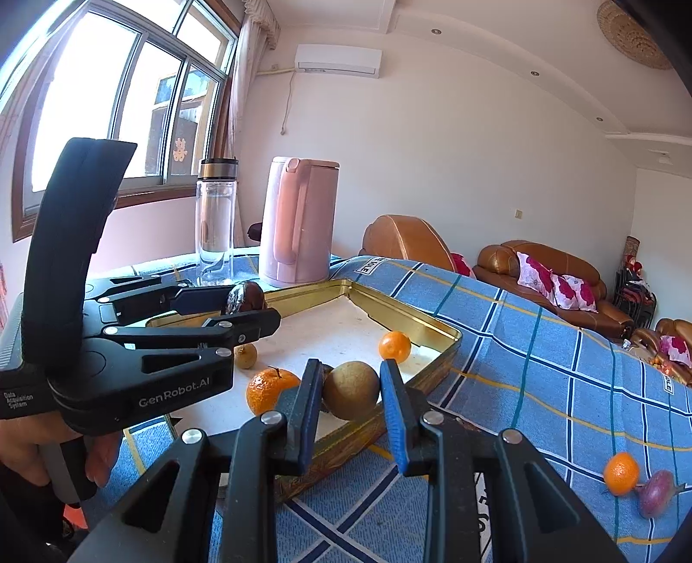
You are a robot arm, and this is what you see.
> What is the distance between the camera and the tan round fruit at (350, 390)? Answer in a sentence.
Measured from the camera, the tan round fruit at (350, 390) is 11.1 cm away.
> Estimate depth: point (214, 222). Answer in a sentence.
Along the camera's viewing axis, point (214, 222) is 34.7 cm out.
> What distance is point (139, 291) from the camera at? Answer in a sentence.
The camera sees point (139, 291) at a depth of 12.8 cm.
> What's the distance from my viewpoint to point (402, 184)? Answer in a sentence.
Seen from the camera, point (402, 184) lies at a depth of 228.8 cm.
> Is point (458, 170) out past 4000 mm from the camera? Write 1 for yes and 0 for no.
0
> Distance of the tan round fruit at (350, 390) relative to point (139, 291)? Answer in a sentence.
Between point (139, 291) and the tan round fruit at (350, 390), the distance is 14.0 cm.
